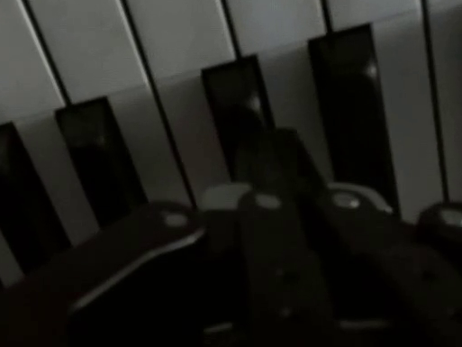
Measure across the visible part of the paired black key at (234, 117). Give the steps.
Actual size ≈ 1.4 cm
Edges: (214, 123), (268, 108)
Apparent size = √((268 - 214)² + (123 - 108)²) = 56 px
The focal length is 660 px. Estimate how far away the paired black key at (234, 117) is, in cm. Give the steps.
Distance = focal length × actual size / apparent size = 660 × 1.4 / 56 = 16.5 cm
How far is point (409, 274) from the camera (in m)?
0.097
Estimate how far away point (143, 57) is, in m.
0.171
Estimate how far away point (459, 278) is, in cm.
9.7
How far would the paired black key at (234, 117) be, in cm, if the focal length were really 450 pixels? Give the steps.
Distance = focal length × actual size / apparent size = 450 × 1.4 / 56 = 11.2 cm
